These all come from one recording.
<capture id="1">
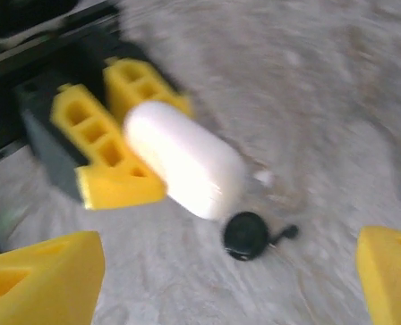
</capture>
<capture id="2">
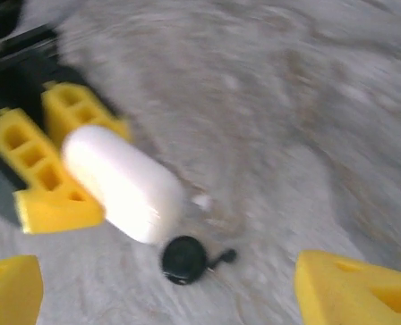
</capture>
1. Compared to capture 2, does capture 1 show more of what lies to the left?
yes
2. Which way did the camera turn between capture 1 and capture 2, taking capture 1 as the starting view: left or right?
right
